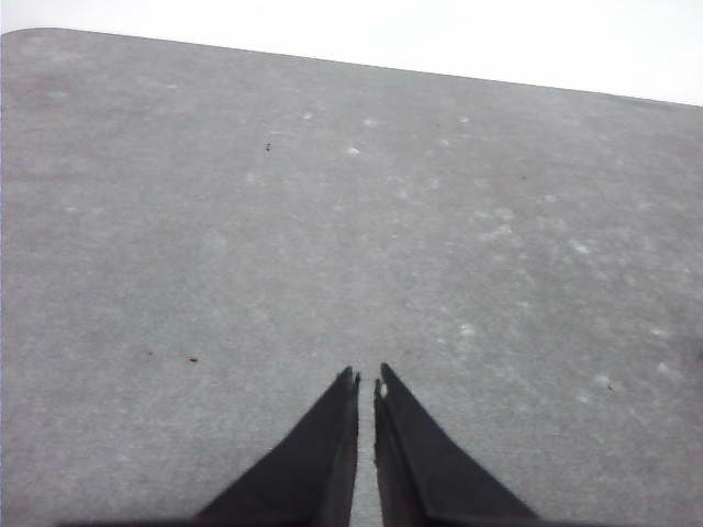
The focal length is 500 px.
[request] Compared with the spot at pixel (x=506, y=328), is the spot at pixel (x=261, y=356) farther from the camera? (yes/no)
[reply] no
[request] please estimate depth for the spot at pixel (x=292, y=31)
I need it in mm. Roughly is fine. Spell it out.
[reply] six hundred sixty-two millimetres
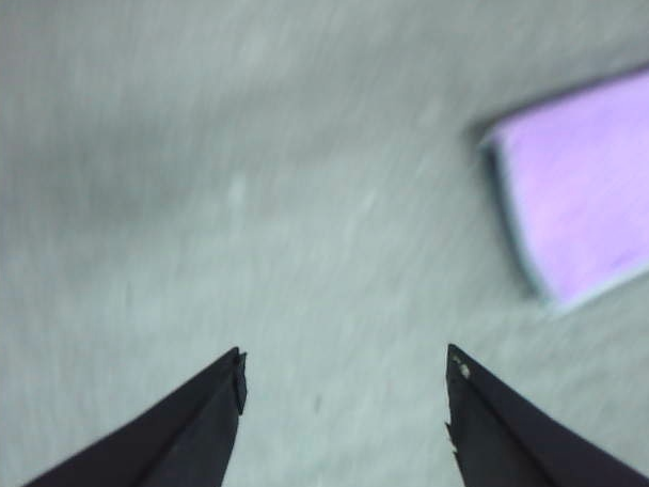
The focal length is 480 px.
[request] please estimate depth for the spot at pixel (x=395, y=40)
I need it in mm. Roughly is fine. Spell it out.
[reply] two hundred ninety-six millimetres
